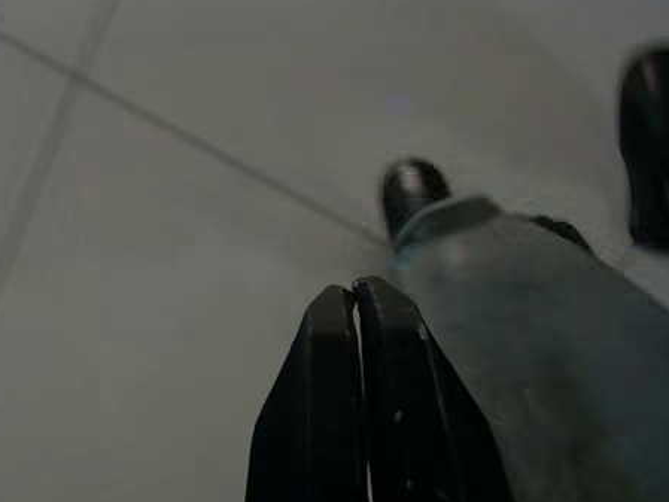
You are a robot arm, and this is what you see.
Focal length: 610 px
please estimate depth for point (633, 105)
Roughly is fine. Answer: About 23 in
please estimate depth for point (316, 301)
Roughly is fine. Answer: About 4 in
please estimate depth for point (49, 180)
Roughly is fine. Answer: About 25 in
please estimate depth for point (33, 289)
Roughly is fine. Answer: About 26 in
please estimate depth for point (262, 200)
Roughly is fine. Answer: About 25 in
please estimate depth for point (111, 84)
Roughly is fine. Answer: About 24 in
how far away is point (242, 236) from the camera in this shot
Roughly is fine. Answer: About 25 in
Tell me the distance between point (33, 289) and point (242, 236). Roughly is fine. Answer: About 10 in
